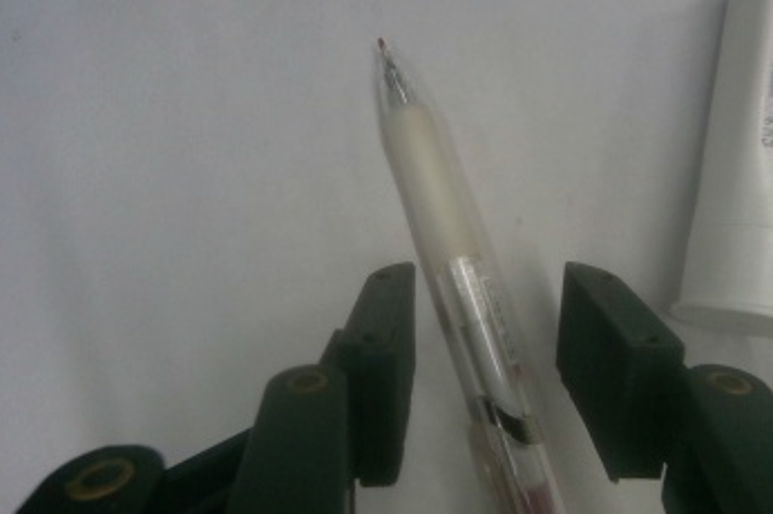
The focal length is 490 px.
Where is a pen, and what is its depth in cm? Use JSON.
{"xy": [514, 472], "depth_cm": 10.4}
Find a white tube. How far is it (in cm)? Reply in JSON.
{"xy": [756, 229], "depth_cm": 9.5}
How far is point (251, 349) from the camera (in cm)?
11.3
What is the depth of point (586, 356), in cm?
8.3
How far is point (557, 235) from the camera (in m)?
0.117
